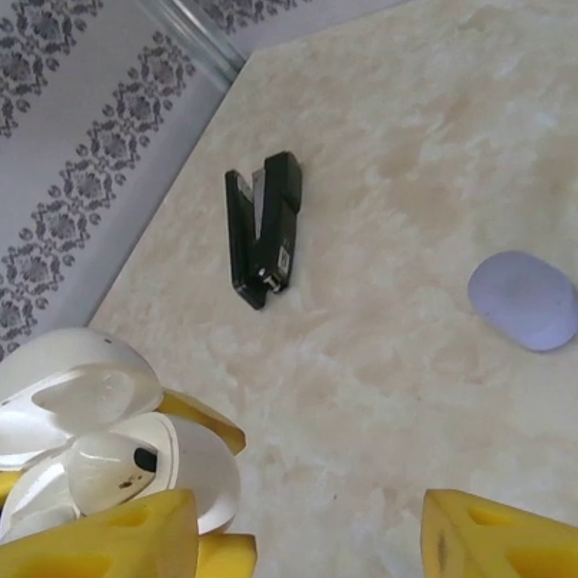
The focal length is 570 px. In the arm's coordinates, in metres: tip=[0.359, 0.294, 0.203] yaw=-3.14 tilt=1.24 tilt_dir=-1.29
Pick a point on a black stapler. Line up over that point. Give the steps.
Black stapler: pixel (263, 209)
Going straight down, the gripper lands: below the picture
Offset right in the picture ≈ -0.161 m
Offset up in the picture ≈ 0.331 m
Picture right, in the arm's axes = (cos(yaw), sin(yaw)) = (cos(-3.14), sin(-3.14)) = (-1.000, -0.002)
Picture up, in the arm's axes = (-sin(yaw), cos(yaw)) = (0.002, -1.000)
Move = offset right × picture right + offset up × picture up = -0.161 × (-1.000, -0.002) + 0.331 × (0.002, -1.000) = (0.162, -0.331) m
Target = tip + move = (0.359, 0.294) + (0.162, -0.331) = (0.521, -0.037) m
Distance to move = √(0.162² + (-0.331)²) = 0.369 m
Lined up before moving (within 0.02 m)? 0.369 ≥ 0.02, so no
